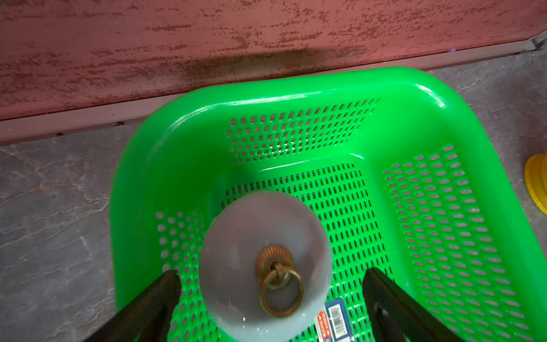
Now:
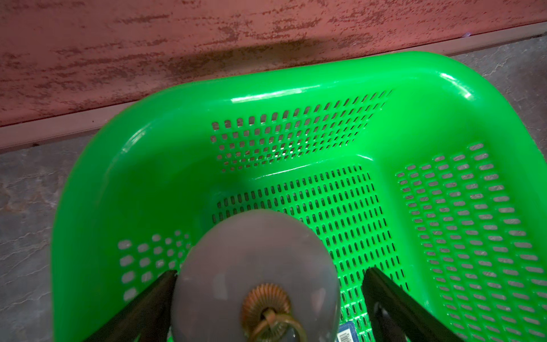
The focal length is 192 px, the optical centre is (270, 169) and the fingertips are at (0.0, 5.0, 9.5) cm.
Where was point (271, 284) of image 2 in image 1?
[279, 245]
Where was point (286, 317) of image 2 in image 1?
[290, 269]
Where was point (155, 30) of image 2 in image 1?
[178, 37]
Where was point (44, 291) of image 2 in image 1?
[72, 262]
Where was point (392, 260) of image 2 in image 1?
[378, 247]
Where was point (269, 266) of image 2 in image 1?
[277, 232]
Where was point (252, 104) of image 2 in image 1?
[265, 105]
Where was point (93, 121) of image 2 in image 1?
[113, 115]
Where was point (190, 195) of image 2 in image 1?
[204, 182]
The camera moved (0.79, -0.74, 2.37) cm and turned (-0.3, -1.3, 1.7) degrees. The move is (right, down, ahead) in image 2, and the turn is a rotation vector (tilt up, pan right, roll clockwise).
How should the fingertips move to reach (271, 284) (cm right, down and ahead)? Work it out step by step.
Match in image 1: (279, 245)
Lens distortion: small
Corrected for the turn = (279, 245) rotated by (0.3, 1.3, -1.7) degrees = (286, 244)
Parallax in y = 244 - 284 = -40 px
Pixels from centre = 244 - 169 = 75 px
Depth = (focal length * move down - pixels from centre * move ahead) / parallax = (192 * (-0.74) - 75 * 2.37) / (-40) = (-142.08 - 177.75) / (-40) = -319.83 / (-40) = 8.0 cm
Right of the camera: about 0.0 cm
Down from the camera: about 4.5 cm
Offset = (right, down, depth) - fingertips = (0.0, 4.5, 8.0) - (0.0, 5.0, 9.5) = (0.0, -0.5, -1.5) cm
Would closing now pinch that exact spot? maybe
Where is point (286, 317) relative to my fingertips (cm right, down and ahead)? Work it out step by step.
Match in image 1: (290, 269)
Lens distortion: small
Corrected for the turn = (290, 269) rotated by (0.3, 1.3, -1.7) degrees = (297, 267)
Parallax in y = 267 - 317 = -50 px
Pixels from centre = 267 - 169 = 98 px
Depth = (focal length * move down - pixels from centre * move ahead) / parallax = (192 * (-0.74) - 98 * 2.37) / (-50) = (-142.08 - 232.26) / (-50) = -374.34 / (-50) = 7.5 cm
Right of the camera: about 0.6 cm
Down from the camera: about 5.4 cm
Offset = (right, down, depth) - fingertips = (0.6, 5.4, 7.5) - (0.0, 5.0, 9.5) = (0.6, 0.4, -2.0) cm
Would closing now pinch that exact spot? yes
